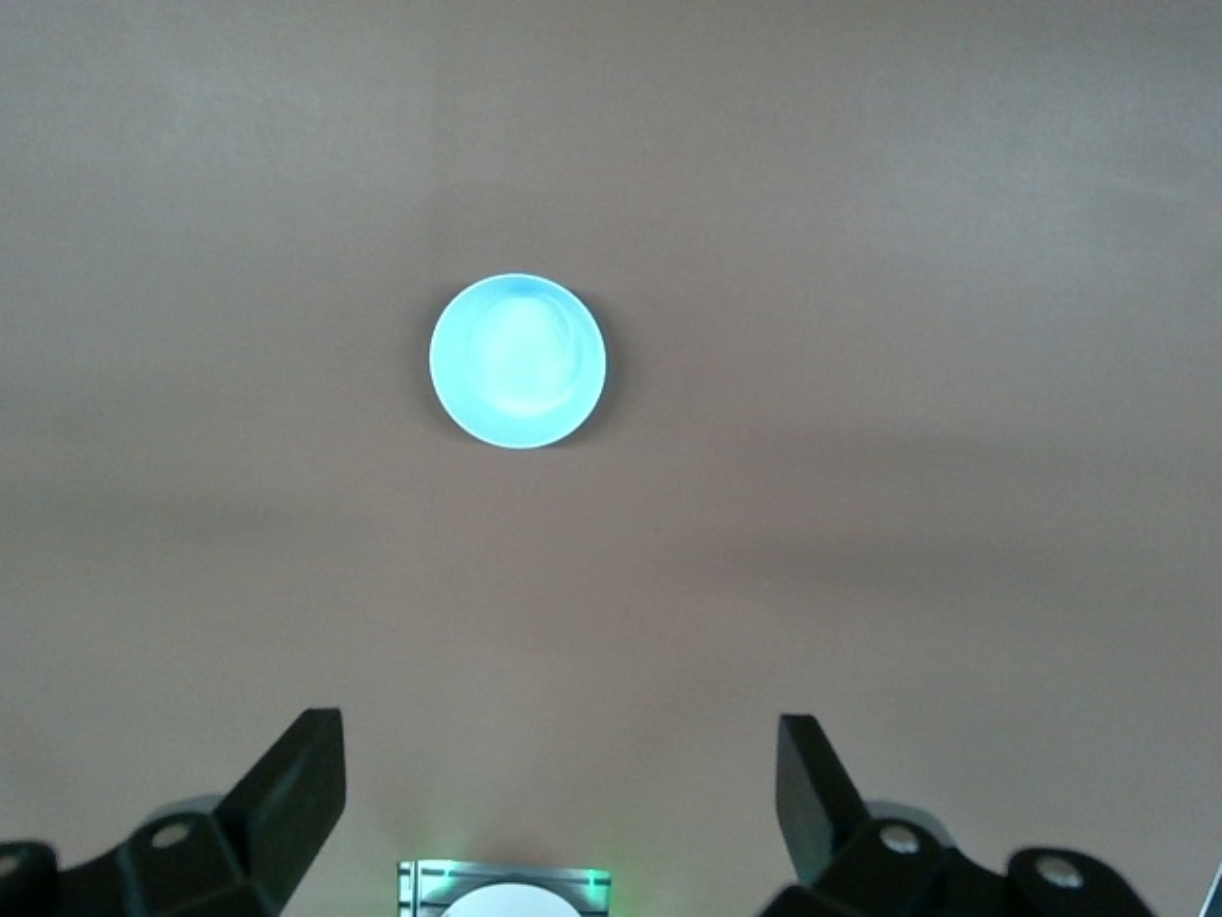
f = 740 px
The depth of the blue bowl is 543 mm.
The breadth of the blue bowl is about 123 mm.
